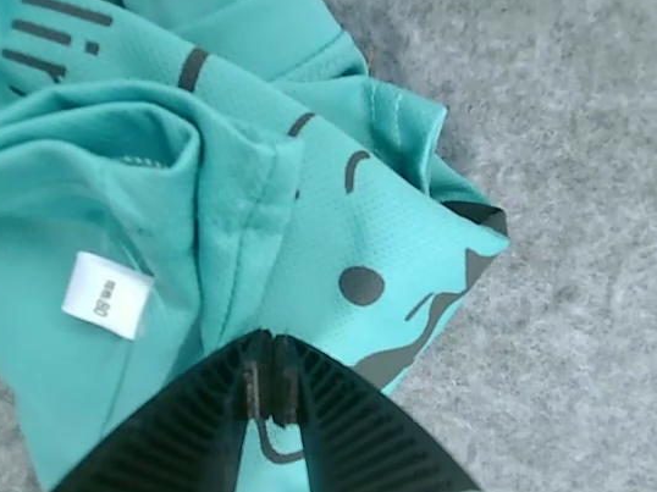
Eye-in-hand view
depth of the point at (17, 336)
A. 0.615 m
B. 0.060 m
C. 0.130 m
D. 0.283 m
C
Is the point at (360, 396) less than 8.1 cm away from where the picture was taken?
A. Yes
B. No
B
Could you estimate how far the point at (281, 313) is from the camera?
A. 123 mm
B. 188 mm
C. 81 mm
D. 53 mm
A
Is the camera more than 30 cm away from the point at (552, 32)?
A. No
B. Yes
A
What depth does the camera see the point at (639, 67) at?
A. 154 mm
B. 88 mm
A
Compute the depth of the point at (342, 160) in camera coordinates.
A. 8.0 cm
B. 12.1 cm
B
